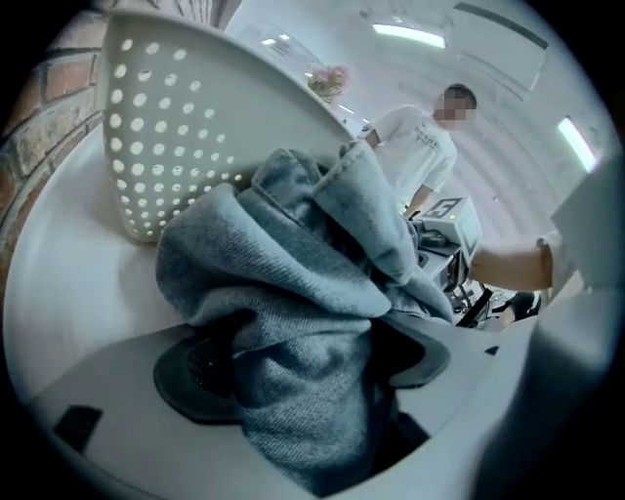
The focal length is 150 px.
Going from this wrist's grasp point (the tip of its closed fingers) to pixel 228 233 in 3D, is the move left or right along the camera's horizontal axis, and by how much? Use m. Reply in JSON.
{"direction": "left", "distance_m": 0.042}

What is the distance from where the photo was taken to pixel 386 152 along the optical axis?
0.662 m

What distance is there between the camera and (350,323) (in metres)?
0.069

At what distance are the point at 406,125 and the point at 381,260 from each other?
94.0 centimetres

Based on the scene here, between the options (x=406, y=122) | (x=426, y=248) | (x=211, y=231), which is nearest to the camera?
(x=211, y=231)

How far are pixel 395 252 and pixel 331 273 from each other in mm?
43

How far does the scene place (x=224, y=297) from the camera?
0.200 feet

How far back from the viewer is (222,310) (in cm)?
6.1

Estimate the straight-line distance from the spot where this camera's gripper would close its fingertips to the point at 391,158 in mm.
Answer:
867

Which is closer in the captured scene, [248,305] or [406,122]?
[248,305]

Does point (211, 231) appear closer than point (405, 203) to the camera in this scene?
Yes

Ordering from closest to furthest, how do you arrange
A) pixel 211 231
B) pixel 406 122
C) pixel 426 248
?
pixel 211 231
pixel 426 248
pixel 406 122

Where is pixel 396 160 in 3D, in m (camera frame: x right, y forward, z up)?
(0.464, 0.648, 0.453)

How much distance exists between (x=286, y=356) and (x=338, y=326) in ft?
0.094

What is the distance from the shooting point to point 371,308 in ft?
0.240

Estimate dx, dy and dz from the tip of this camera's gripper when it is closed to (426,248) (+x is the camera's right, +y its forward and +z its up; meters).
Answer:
(0.155, 0.064, 0.049)

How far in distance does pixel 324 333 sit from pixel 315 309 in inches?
0.51

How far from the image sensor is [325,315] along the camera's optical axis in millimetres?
65

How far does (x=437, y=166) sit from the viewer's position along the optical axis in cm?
61.8

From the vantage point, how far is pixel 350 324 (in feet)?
0.225

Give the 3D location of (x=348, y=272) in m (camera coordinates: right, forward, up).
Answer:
(0.020, 0.074, -0.014)

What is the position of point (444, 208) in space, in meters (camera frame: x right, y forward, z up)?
(0.214, 0.180, 0.059)

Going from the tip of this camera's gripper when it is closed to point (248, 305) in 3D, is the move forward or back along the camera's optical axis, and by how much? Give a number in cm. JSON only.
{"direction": "back", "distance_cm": 5.0}

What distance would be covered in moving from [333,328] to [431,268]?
0.147 meters

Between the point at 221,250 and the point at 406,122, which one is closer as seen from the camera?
the point at 221,250

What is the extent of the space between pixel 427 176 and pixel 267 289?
3.348 ft

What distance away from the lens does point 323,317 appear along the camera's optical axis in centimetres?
6.5
